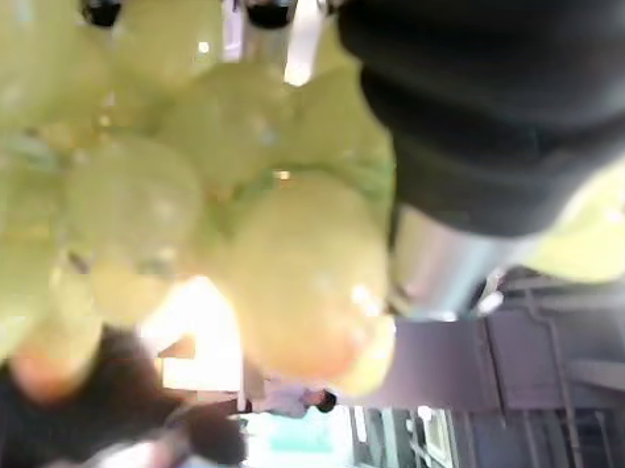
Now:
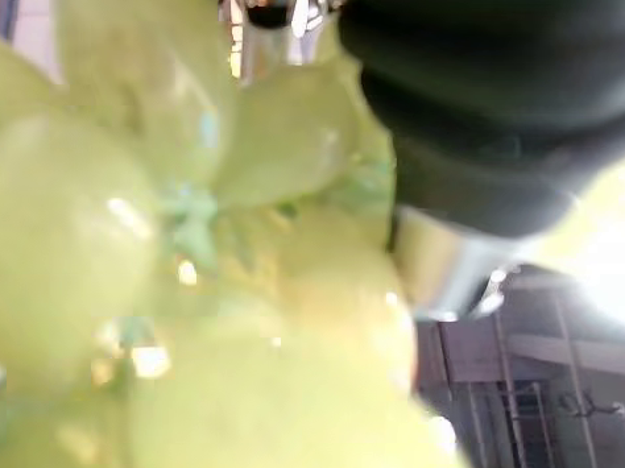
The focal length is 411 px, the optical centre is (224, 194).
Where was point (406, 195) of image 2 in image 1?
on the gripper
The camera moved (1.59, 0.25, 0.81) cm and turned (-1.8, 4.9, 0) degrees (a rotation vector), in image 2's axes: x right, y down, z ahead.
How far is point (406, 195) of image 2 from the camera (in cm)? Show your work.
Match in image 1: it moves with the camera, so can't triangulate
Depth by eye ≈ 7.5 cm
